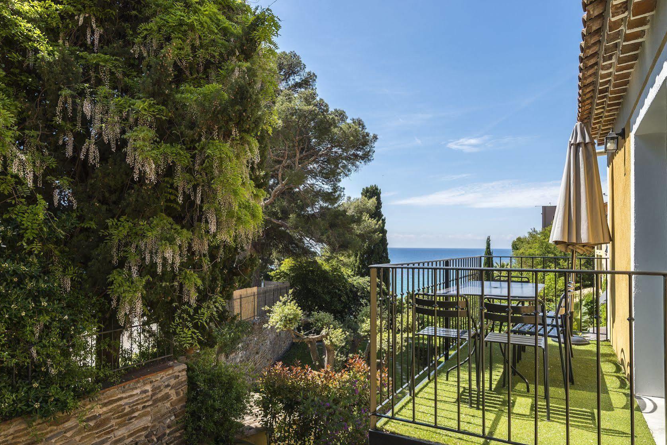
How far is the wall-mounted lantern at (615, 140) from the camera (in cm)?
435.9
